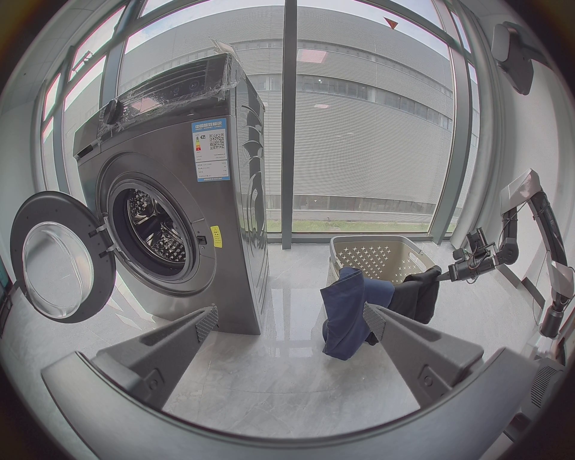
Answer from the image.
I wonder if the surface at (381, 267) is further away from the camera than the surface at (373, 163). Reply YES or NO.
Answer:
NO.
Need the farther of the surface at (359, 145) and the floor located at (287, 323) from the camera.
Answer:
The surface at (359, 145).
Please determine how far apart the surface at (395, 181) and the floor located at (287, 323) are. [meters] A rough figure will do.
Answer:
1.25 m.
Depth of the surface at (395, 181) from the viewer, in meters? A rough figure will do.
Answer:
1.05 m.
